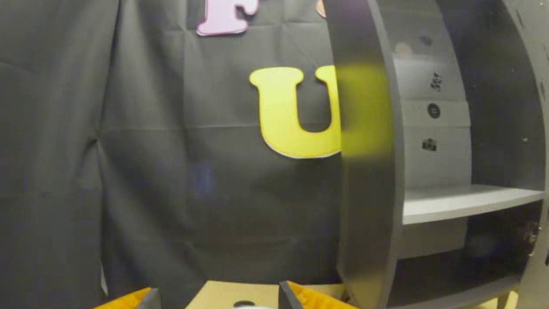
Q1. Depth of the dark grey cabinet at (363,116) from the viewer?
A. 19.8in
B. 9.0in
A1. A

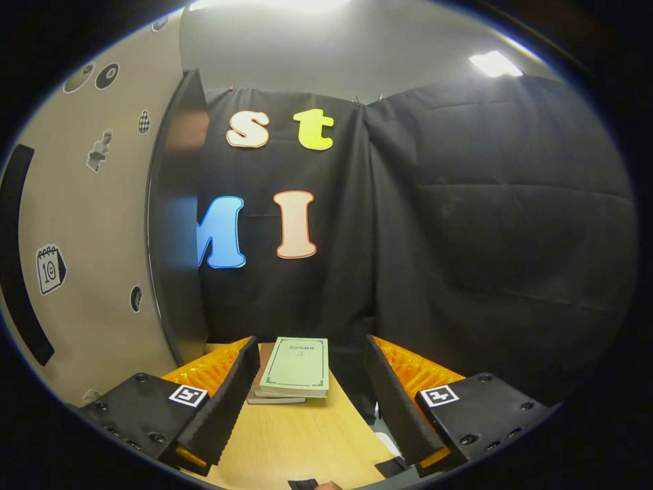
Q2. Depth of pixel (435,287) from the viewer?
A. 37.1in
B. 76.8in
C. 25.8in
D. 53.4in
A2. C

